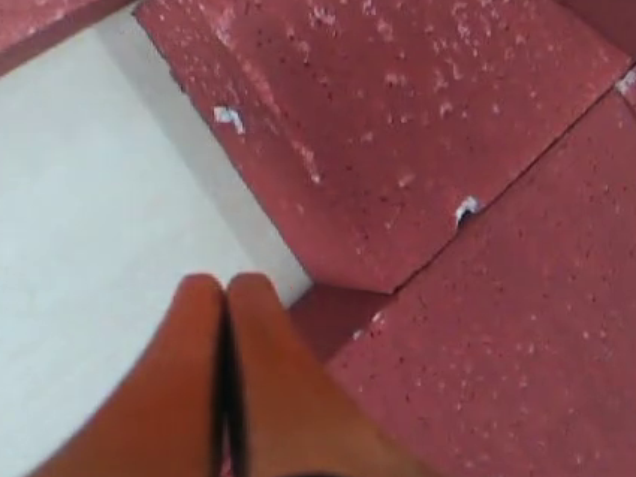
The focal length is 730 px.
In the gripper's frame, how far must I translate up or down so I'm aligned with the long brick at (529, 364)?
79 mm down
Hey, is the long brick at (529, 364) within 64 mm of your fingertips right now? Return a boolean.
false
